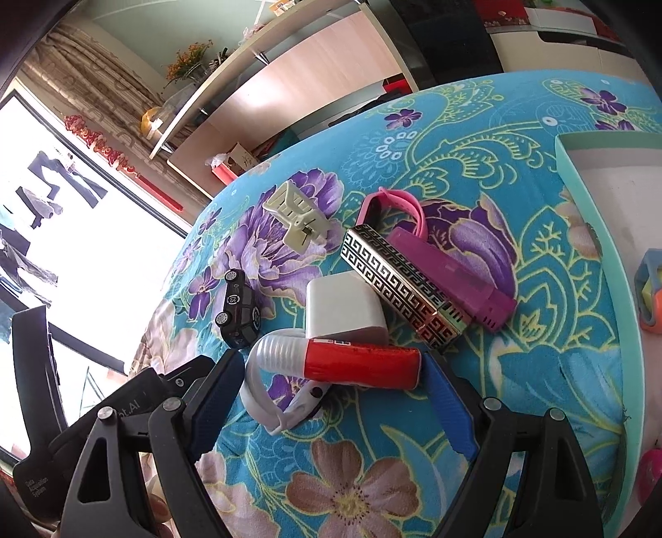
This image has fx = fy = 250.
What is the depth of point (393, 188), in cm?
18.5
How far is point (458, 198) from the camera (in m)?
0.148
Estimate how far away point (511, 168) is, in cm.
13.0
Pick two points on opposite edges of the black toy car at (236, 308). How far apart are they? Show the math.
Physical span ≈ 3.0 cm
Edge pixels: (223, 305), (260, 314)
Span in pixels = √((260 − 223)² + (314 − 305)²) = 38 px
